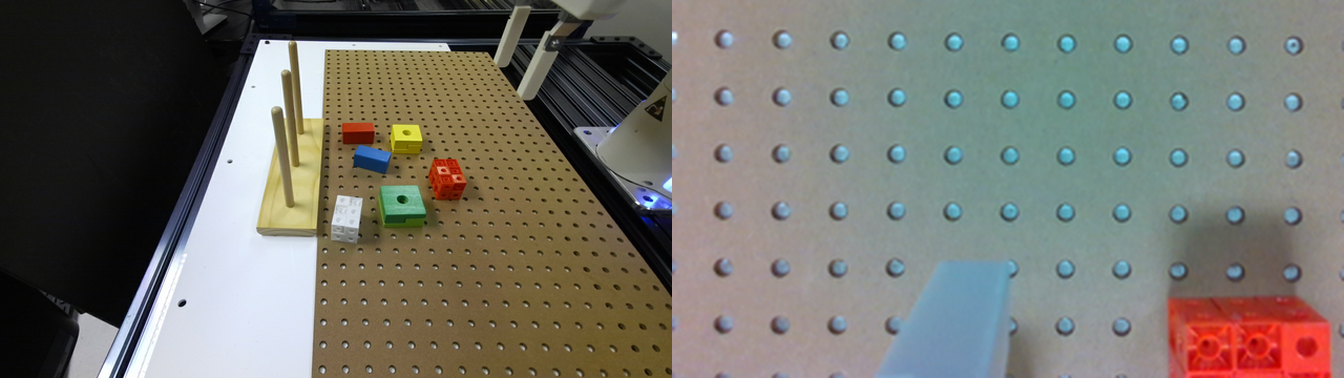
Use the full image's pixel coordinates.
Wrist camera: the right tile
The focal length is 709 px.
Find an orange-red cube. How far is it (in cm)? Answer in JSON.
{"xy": [1247, 342], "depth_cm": 28.4}
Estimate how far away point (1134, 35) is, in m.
0.319
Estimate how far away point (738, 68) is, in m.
0.320
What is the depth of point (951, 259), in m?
0.320
